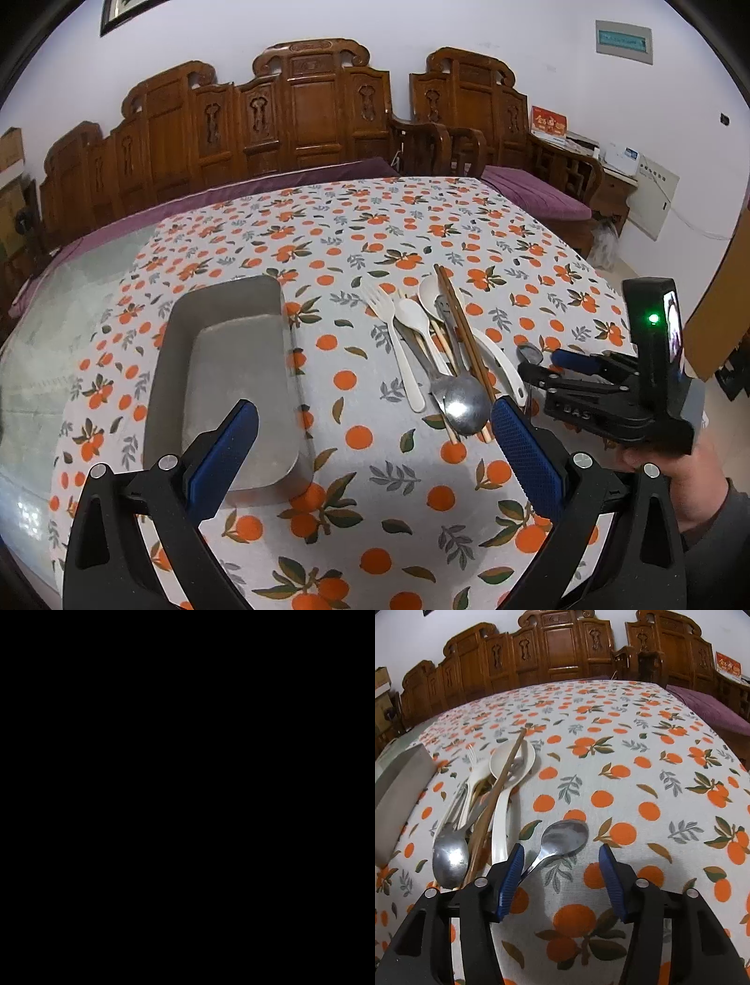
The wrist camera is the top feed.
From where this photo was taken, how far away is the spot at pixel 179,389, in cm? 22.4 centimetres
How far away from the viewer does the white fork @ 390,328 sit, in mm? 298 millimetres
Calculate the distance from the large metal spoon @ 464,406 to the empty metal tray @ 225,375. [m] 0.222 metres
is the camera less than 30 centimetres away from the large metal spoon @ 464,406 yes
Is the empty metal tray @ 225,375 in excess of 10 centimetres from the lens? yes
